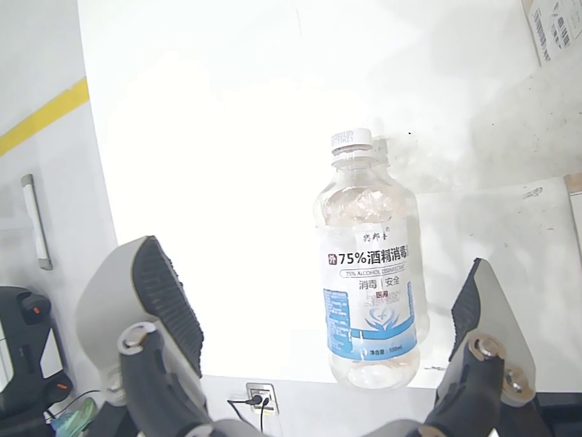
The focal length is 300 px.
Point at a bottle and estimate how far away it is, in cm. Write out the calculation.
Pixel: (363, 215)
Opposite edges: (359, 128), (378, 388)
Apparent span = √((378 - 359)² + (388 - 128)²) = 261 px
Actual span ≈ 17.3 cm
Depth = focal length × actual span / apparent span = 300 × 17.3 / 261 = 19.9 cm
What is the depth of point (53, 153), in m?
1.29
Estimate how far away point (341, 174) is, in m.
0.21
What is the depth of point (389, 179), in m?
0.22
